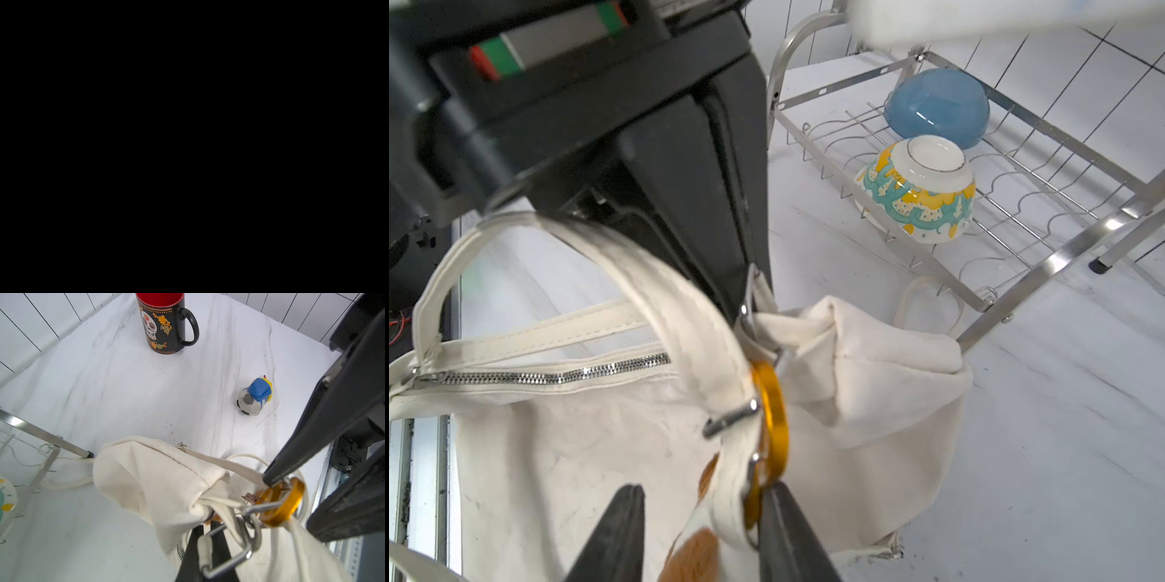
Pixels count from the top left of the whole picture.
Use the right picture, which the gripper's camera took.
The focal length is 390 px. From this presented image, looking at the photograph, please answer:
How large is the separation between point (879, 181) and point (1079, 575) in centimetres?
32.1

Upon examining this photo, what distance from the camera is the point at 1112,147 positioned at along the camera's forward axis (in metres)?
0.528

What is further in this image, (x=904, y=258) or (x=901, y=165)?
(x=904, y=258)

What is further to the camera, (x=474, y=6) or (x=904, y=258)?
(x=904, y=258)

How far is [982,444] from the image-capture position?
1.228ft

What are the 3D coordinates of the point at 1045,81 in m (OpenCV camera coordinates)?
(0.325, -0.246, 0.559)

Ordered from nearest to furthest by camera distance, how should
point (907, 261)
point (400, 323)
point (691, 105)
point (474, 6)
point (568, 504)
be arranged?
point (474, 6) < point (691, 105) < point (568, 504) < point (400, 323) < point (907, 261)

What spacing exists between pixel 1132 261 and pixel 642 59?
1.985 feet

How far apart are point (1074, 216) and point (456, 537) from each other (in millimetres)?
698

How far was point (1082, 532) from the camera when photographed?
1.155ft

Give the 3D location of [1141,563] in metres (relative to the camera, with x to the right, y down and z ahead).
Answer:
(0.257, 0.184, 0.348)

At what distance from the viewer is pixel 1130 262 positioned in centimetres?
51.7

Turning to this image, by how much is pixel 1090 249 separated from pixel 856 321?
0.863ft

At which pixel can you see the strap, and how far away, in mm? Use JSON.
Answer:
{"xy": [689, 317], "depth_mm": 90}

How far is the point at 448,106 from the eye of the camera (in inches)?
2.05

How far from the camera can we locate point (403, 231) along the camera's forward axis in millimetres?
281

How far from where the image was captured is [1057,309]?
46.4cm

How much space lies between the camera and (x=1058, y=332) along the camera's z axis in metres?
0.449
